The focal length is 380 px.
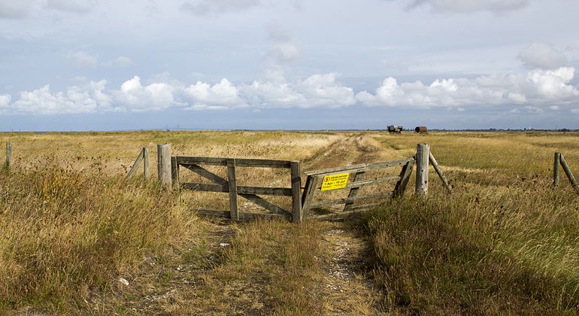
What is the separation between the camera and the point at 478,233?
5.84 m

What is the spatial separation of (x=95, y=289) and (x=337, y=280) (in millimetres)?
3202

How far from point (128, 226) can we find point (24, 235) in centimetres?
139

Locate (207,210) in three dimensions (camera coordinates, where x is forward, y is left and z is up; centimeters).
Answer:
(884, 190, -122)

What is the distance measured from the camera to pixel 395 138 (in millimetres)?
67438

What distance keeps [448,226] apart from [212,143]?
3146cm

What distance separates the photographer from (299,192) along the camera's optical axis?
8.09 metres

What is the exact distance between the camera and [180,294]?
486 centimetres

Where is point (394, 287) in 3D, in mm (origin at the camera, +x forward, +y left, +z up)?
(4957, -1373, -1698)

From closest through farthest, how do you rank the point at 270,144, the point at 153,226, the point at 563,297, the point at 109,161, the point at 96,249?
the point at 563,297 → the point at 96,249 → the point at 153,226 → the point at 109,161 → the point at 270,144

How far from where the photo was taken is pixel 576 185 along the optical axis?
9.87 meters

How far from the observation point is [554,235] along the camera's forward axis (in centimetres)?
642

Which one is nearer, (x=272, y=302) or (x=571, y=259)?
(x=272, y=302)

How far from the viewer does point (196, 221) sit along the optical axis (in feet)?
27.1

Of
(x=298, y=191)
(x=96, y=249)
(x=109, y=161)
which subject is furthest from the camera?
(x=109, y=161)

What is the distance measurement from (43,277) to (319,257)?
3856mm

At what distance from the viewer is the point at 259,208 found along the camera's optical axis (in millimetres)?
10656

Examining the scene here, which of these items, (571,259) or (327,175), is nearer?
(571,259)

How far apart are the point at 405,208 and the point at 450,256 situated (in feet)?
7.19

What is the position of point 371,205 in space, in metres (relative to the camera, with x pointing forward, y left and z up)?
(9.04, -1.97, -1.14)

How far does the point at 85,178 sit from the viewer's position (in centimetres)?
764

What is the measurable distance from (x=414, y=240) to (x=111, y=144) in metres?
36.3
